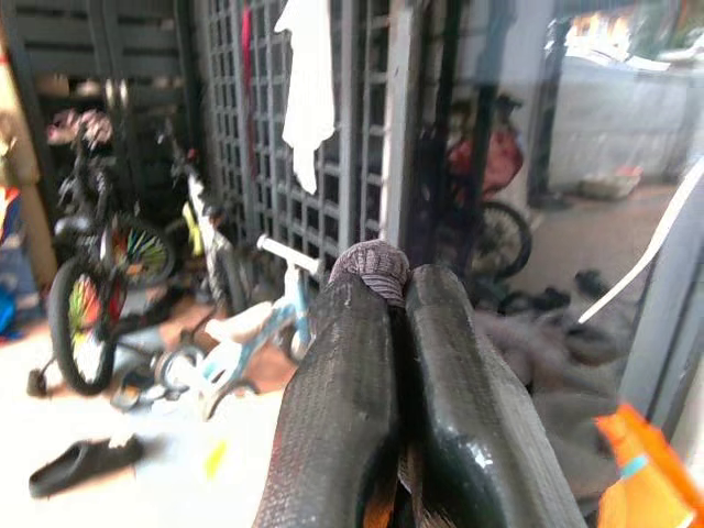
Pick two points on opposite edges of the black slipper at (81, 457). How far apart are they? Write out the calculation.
Real span ≈ 9.3 cm
Endpoints: (76, 442), (89, 477)
Apparent span = √((89 − 76)² + (477 − 442)²) = 37 px
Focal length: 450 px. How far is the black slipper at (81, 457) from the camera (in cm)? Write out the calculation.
Distance = focal length × real span / apparent span = 450 × 9.3 / 37 = 113.1 cm
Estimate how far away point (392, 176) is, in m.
1.19
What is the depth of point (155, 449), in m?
1.23
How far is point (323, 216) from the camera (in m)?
1.51
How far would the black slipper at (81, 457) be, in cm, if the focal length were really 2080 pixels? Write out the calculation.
Distance = focal length × real span / apparent span = 2080 × 9.3 / 37 = 522.8 cm
